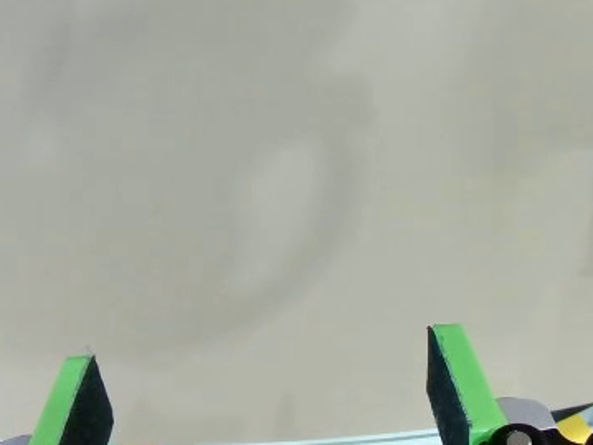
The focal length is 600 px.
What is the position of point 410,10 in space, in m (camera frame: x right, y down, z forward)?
(0.060, -0.108, 0.293)

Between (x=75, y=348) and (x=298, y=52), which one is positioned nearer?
(x=298, y=52)

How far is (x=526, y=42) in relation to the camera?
311 mm

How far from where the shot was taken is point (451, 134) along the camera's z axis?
32.8 cm

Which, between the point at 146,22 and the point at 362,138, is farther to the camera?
the point at 362,138

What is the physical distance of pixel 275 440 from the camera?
41.0cm

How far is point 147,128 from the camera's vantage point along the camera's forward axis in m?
0.297

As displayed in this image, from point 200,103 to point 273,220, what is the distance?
0.078 metres

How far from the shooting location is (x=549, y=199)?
14.16 inches

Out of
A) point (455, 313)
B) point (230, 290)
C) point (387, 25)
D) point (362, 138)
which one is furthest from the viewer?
point (455, 313)

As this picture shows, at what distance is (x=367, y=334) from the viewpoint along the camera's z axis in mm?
380

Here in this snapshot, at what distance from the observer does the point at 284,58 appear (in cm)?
29.3

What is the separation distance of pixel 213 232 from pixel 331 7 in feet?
0.447

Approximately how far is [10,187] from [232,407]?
0.203 metres

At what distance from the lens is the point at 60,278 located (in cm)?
32.6

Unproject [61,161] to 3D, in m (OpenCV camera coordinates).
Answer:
(-0.123, -0.031, 0.296)

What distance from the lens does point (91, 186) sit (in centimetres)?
30.5

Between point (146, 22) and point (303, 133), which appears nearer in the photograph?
point (146, 22)

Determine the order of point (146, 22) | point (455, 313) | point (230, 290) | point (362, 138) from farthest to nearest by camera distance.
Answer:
1. point (455, 313)
2. point (230, 290)
3. point (362, 138)
4. point (146, 22)

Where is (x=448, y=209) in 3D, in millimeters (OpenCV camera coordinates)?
(91, -7, 349)

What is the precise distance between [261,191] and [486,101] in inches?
5.35

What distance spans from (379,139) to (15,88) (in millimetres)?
194

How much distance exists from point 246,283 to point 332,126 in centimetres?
10.4
